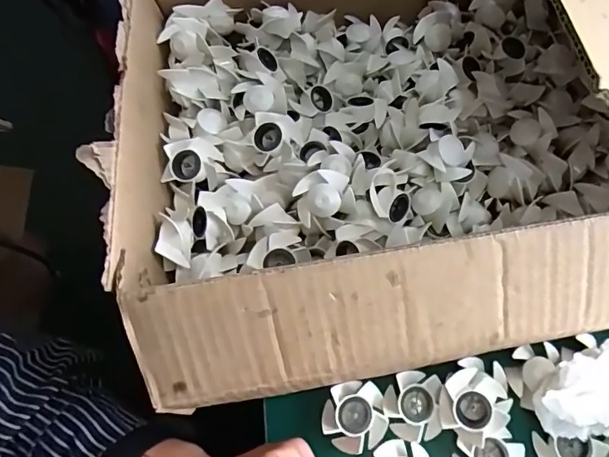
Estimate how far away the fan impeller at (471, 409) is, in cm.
32.3
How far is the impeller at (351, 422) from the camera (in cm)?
33.5
